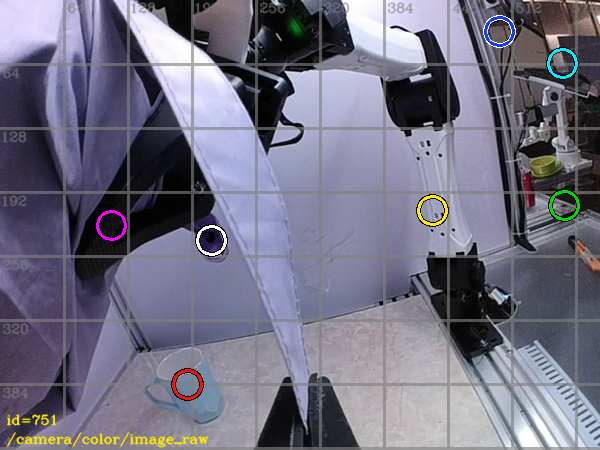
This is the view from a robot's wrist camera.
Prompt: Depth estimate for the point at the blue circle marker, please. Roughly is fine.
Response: Roughly 56 cm.

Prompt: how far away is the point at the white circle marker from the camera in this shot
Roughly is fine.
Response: The point at the white circle marker sits about 32 cm away.

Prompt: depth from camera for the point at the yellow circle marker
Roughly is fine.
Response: The depth is 45 cm.

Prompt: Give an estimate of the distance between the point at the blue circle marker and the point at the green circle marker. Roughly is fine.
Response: Estimated: 56 cm.

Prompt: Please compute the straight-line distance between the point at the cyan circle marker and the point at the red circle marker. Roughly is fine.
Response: That's roughly 457 cm.

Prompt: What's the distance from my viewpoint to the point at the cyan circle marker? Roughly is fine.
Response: Maybe 274 cm.

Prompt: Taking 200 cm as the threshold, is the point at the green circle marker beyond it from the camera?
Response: No

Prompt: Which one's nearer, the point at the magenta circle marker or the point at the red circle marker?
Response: Should be the point at the magenta circle marker.

